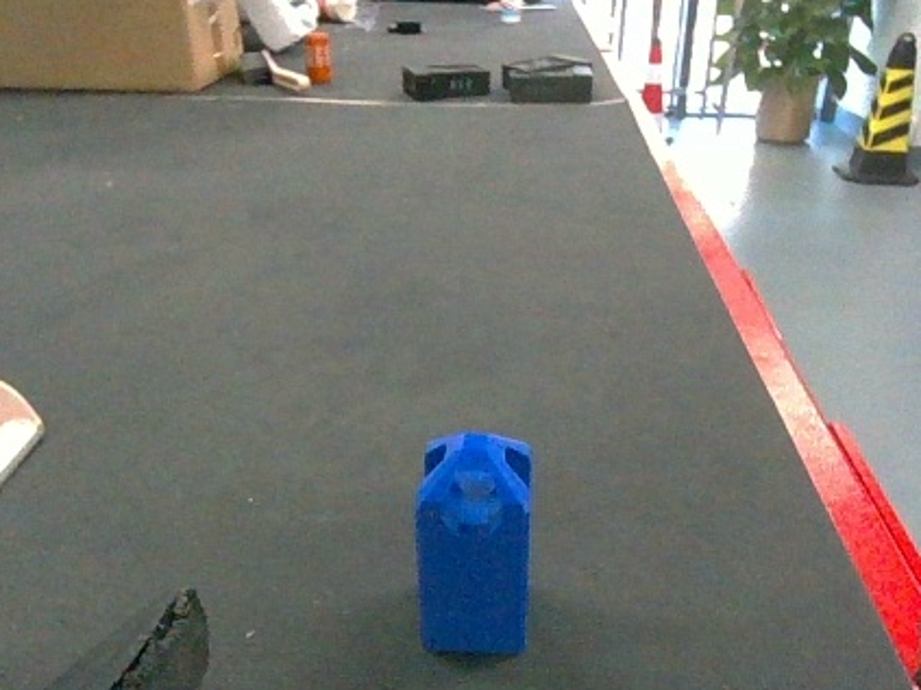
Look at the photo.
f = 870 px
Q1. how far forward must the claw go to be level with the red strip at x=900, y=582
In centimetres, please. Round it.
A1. In the gripper's forward direction, the gap from the tips to the red strip at x=900, y=582 measures 26 centimetres.

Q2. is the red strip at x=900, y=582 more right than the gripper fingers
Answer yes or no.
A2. Yes

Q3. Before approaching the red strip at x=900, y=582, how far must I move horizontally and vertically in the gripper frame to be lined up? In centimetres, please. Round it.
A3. To center the red strip at x=900, y=582 on the tool axis, the gripper moves 19 centimetres right and 21 centimetres down.

